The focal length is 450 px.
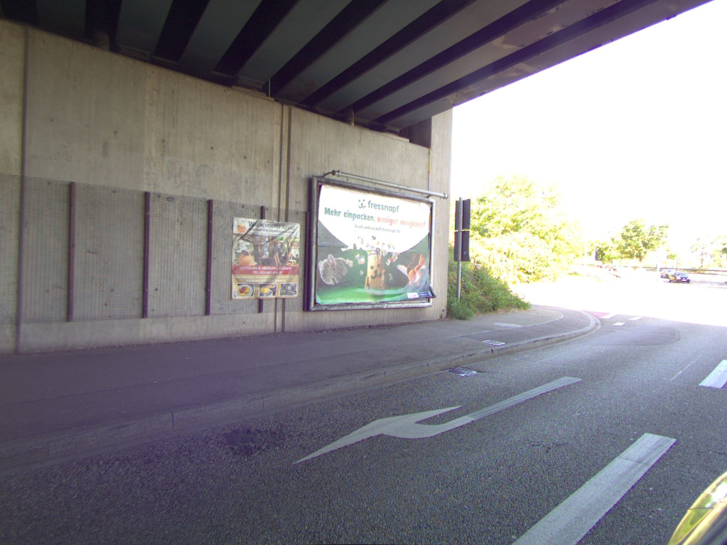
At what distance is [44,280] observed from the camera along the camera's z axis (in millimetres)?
6450

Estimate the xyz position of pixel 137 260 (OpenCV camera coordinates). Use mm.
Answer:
(-3678, -181, 7279)

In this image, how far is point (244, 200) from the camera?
333 inches

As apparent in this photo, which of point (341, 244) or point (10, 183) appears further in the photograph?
point (341, 244)

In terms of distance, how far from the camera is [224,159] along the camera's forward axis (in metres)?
8.21

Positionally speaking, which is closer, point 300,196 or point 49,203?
point 49,203

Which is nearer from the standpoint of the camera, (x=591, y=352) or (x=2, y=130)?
(x=2, y=130)

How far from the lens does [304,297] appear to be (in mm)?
9393

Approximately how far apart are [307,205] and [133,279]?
3.64 m

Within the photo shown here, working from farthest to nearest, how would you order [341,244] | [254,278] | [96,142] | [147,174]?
[341,244] → [254,278] → [147,174] → [96,142]

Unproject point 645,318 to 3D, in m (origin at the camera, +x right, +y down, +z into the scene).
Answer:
(9.79, 1.54, 15.86)

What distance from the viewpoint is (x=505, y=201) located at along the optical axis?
6108cm

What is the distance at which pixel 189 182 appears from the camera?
7.80m

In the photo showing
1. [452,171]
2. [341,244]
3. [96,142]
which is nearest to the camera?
[96,142]

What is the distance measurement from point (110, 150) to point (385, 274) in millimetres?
6158

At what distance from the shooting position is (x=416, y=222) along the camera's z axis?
451 inches

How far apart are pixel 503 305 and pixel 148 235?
38.3 feet

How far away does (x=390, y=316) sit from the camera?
11.1m

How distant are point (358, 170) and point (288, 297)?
329cm

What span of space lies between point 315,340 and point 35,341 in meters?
4.24

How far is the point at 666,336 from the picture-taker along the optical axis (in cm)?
1129

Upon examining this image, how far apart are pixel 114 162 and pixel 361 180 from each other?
5.11 metres

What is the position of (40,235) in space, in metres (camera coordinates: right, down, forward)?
(-4.64, -0.50, 6.40)
